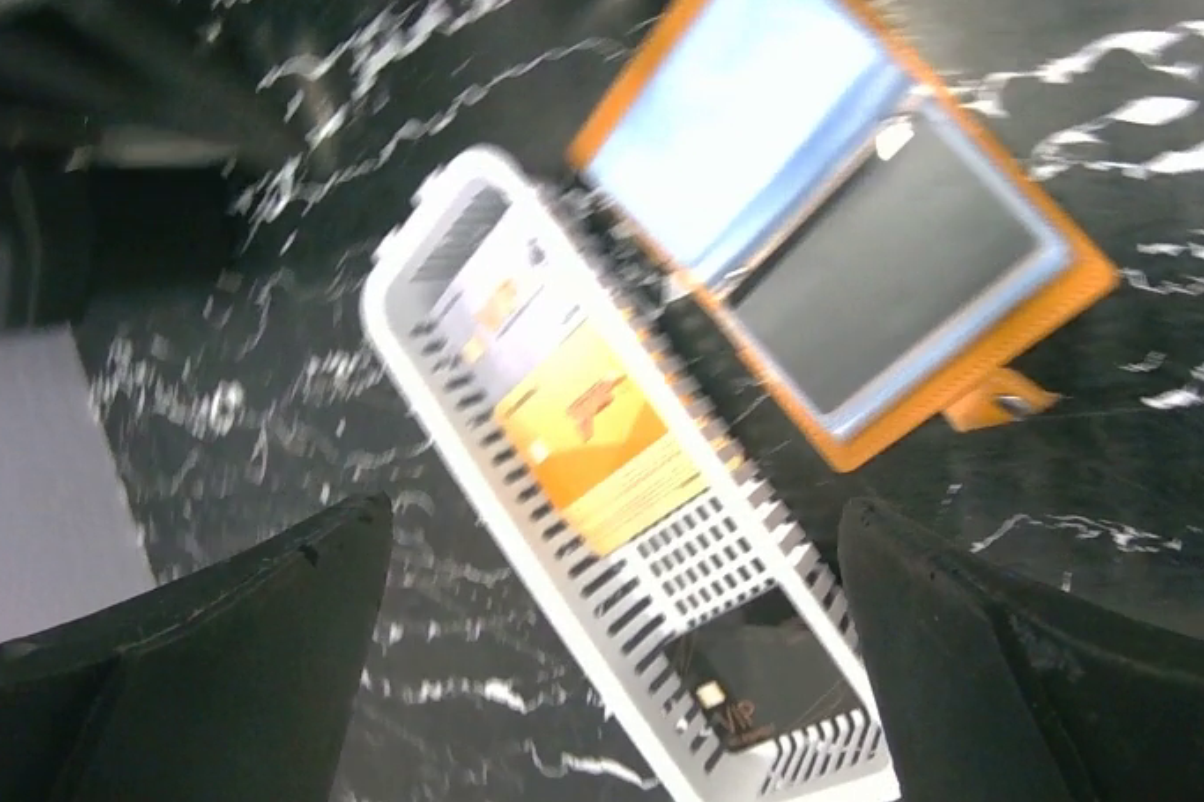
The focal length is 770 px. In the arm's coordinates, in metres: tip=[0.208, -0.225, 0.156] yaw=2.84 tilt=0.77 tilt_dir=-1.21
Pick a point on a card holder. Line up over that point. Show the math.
Card holder: pixel (847, 219)
Where the gripper would land: (817, 374)
Error right in the image ≈ 0.006 m
Error up in the image ≈ 0.052 m
Image right, in the arm's axes = (cos(yaw), sin(yaw)) = (cos(2.84), sin(2.84)) = (-0.955, 0.297)
Image up, in the arm's axes = (-sin(yaw), cos(yaw)) = (-0.297, -0.955)
Move = error right · image right + error up · image up = 0.006 · (-0.955, 0.297) + 0.052 · (-0.297, -0.955) = (-0.021, -0.048) m
Goal = tip + move = (0.208, -0.225) + (-0.021, -0.048) = (0.187, -0.273) m
Distance to move = √((-0.021)² + (-0.048)²) = 0.052 m
Lined up before moving (within 0.02 m)? 0.052 ≥ 0.02, so no
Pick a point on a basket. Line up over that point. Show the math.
Basket: pixel (721, 552)
Where the gripper would land: (817, 374)
Error right in the image ≈ -0.036 m
Error up in the image ≈ -0.079 m
Image right, in the arm's axes = (cos(yaw), sin(yaw)) = (cos(2.84), sin(2.84)) = (-0.955, 0.297)
Image up, in the arm's axes = (-sin(yaw), cos(yaw)) = (-0.297, -0.955)
Move = error right · image right + error up · image up = -0.036 · (-0.955, 0.297) + (-0.079) · (-0.297, -0.955) = (0.058, 0.065) m
Goal = tip + move = (0.208, -0.225) + (0.058, 0.065) = (0.266, -0.160) m
Distance to move = √(0.058² + 0.065²) = 0.087 m
Lined up before moving (within 0.02 m)? 0.087 ≥ 0.02, so no
